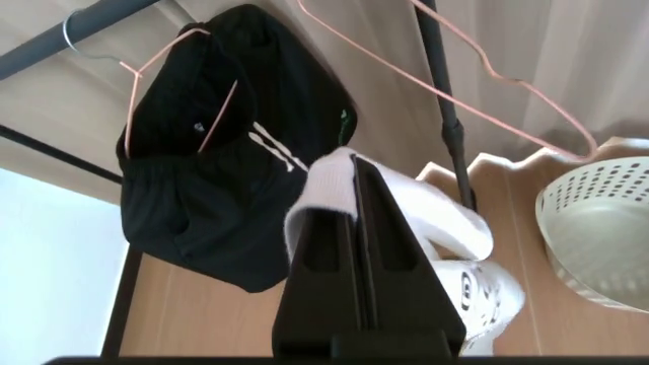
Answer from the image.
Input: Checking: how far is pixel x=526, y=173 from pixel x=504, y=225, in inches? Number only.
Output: 8.6
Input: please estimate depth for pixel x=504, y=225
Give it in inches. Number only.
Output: 47.1
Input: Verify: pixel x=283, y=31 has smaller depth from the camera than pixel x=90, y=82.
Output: Yep.
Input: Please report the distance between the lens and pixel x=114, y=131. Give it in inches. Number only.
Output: 43.5
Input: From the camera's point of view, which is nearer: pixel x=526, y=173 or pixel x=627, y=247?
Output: pixel x=627, y=247
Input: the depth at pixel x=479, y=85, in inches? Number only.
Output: 36.0
